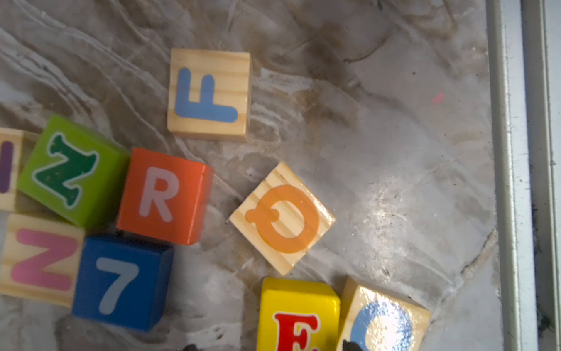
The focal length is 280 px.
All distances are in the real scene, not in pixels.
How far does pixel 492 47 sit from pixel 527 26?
0.060ft

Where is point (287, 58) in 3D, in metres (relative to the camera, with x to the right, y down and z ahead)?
(0.003, -0.046, 0.124)

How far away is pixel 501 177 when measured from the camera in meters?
0.123

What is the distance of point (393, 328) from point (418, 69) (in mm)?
100

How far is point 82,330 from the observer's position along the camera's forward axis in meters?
0.113

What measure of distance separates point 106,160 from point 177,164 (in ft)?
0.082

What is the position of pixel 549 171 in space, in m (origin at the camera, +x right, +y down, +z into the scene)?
(0.117, -0.001, 0.124)

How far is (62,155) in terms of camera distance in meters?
0.100

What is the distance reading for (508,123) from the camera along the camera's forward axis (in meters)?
0.125

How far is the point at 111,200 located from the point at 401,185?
119mm

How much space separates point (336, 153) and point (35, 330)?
0.484ft

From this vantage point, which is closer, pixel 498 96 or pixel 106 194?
pixel 106 194

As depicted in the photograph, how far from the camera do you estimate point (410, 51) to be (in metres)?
0.126

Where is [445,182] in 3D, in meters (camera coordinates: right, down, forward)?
(0.071, 0.003, 0.122)

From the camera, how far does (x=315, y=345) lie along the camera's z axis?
9.6 centimetres

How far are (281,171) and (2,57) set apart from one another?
0.128 metres

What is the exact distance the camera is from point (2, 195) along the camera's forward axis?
10.3 centimetres

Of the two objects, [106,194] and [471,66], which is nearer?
[106,194]

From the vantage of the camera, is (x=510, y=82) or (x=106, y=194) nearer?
(x=106, y=194)

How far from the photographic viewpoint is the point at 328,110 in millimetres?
123

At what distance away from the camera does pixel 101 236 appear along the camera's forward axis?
0.107 meters
